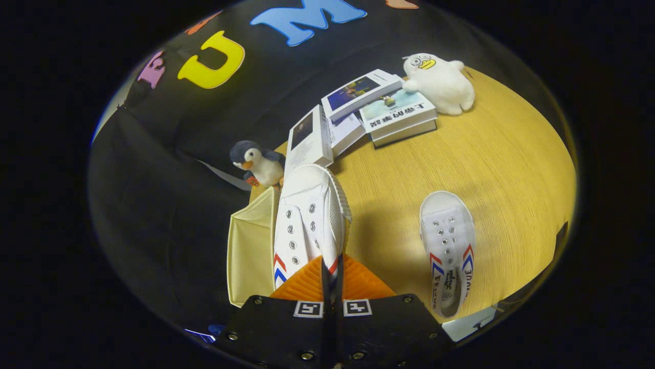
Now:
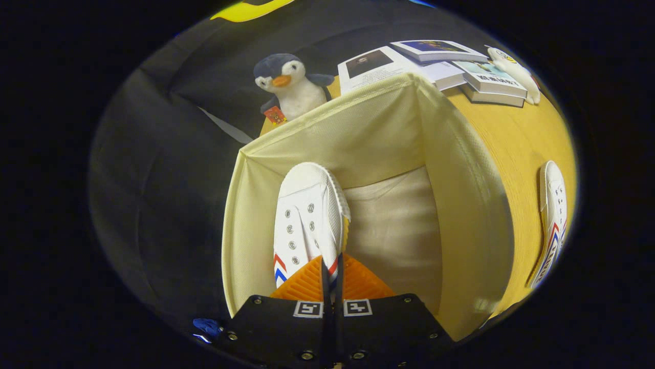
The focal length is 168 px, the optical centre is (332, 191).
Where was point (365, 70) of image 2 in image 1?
[299, 141]
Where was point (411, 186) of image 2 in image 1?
hidden
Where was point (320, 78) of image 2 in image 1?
[271, 156]
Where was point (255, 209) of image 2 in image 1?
[240, 242]
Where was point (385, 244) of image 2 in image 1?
hidden
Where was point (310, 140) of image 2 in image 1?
[254, 213]
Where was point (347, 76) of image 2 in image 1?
[291, 146]
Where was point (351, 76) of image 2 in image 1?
[292, 147]
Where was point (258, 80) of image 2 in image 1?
[234, 163]
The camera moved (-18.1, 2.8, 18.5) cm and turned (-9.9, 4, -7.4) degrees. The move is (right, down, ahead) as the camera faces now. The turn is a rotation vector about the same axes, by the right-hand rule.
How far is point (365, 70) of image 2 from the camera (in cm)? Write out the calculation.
Match in image 1: (299, 141)
Lens distortion: too large to triangulate
Depth ~ 26.5 cm
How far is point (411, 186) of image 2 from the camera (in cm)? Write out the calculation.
Match in image 1: hidden, so can't triangulate
Depth ~ 21.8 cm
